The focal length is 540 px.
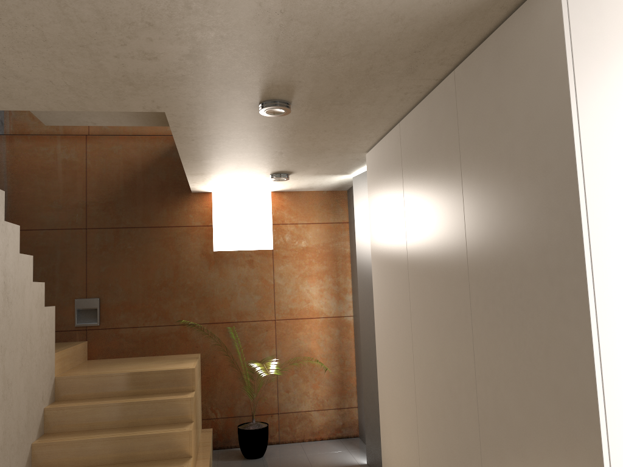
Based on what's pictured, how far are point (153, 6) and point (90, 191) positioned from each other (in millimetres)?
3785

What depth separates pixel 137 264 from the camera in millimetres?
5278

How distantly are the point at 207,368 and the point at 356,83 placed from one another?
3549mm

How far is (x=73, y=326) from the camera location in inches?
202

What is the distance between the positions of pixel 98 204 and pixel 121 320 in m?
1.16

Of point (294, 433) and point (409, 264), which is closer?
point (409, 264)

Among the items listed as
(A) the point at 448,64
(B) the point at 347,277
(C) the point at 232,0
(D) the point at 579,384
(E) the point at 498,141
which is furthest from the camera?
(B) the point at 347,277

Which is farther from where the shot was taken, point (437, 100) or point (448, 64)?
point (437, 100)

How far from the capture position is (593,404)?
1.62 m

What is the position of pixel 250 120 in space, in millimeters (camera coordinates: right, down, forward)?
(-362, -668, 3194)

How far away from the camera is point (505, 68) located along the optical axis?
2.06m

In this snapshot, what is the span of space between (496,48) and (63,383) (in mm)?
3812

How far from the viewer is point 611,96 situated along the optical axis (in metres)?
1.71

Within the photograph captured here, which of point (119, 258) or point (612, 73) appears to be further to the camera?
point (119, 258)

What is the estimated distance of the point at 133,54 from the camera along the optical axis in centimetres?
224

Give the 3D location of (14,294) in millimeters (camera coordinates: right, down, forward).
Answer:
(-1864, 380, 3390)

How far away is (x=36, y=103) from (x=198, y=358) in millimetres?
2848

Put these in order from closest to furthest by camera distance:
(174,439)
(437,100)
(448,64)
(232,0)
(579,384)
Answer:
(579,384), (232,0), (448,64), (437,100), (174,439)

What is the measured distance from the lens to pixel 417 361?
3.10m

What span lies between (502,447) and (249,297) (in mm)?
3546

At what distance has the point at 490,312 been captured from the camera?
87.8 inches

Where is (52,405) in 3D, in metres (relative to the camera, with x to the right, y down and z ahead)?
(-1.89, 1.26, 3.94)

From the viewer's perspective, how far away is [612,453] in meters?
1.59
